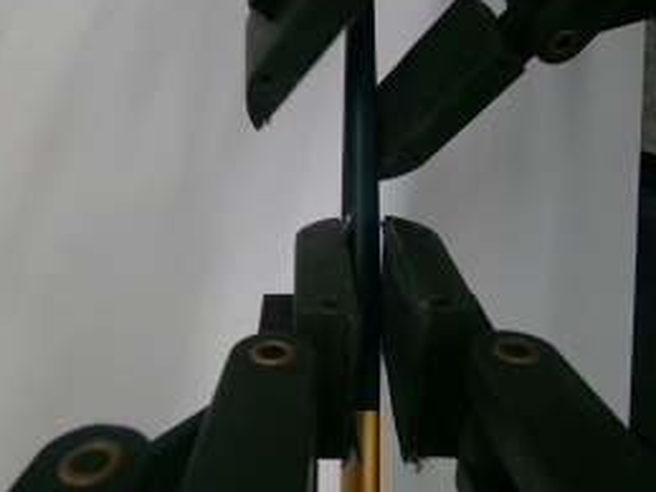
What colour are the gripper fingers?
The gripper fingers are black.

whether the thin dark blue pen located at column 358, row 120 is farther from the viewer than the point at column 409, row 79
no

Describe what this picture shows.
Jaws at the bottom and another set at the top are positioned around a thin upright rod in front of a pale surface.

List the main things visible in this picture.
Two grippers, a thin rod, a pale backdrop

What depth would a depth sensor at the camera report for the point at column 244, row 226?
20.9cm

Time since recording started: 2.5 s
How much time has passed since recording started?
2.5 seconds have passed since recording started.

